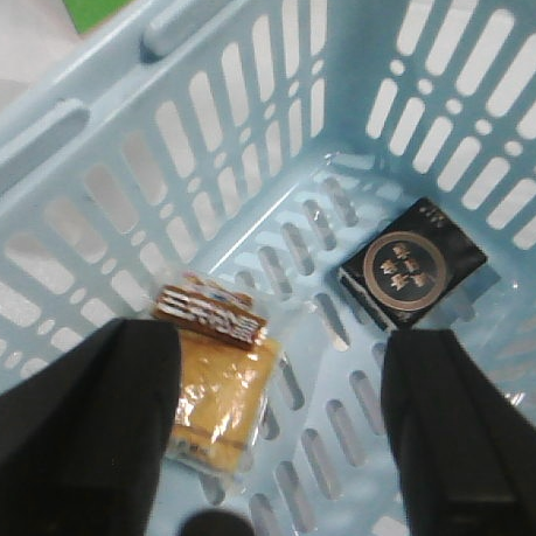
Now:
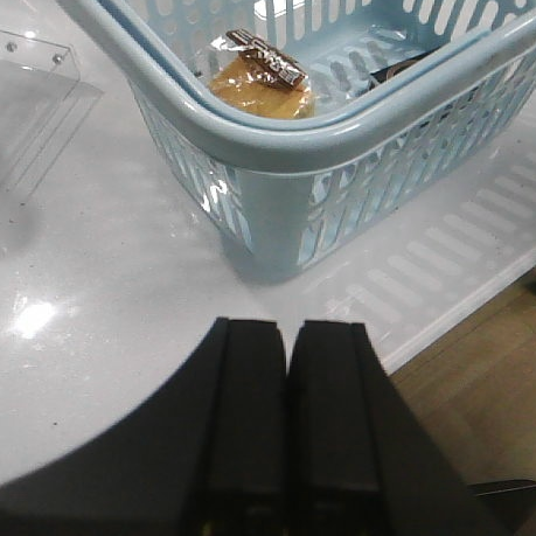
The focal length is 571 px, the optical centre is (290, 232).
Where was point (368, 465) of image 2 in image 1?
on the gripper
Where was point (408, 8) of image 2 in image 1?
[374, 133]
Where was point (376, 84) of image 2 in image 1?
[351, 283]
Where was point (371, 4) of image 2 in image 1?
[323, 131]
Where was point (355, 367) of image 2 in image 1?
on the gripper
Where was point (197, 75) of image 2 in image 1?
hidden
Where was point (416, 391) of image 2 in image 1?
hidden
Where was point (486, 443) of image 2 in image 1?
hidden
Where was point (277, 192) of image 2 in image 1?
out of view
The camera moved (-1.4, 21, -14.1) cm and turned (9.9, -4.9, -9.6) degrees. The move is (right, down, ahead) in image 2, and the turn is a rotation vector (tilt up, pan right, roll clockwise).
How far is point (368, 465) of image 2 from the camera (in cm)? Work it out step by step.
In image 1: it moves with the camera, so can't triangulate
Depth ≈ 7.4 cm
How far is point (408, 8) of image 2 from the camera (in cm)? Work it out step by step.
In image 1: (374, 133)
Lens distortion: small
Corrected for the turn = (374, 133) rotated by (-9.9, 4.9, 9.6) degrees = (430, 251)
Parallax in y = 251 - 8 = 243 px
Pixels from centre = 251 - 232 = 19 px
Depth = (focal length * move down - pixels from centre * move ahead) / parallax = (571 * 21 - 19 * (-14.1)) / 243 = (11991 - (-267.9)) / 243 = 12258.9 / 243 = 50.4 cm
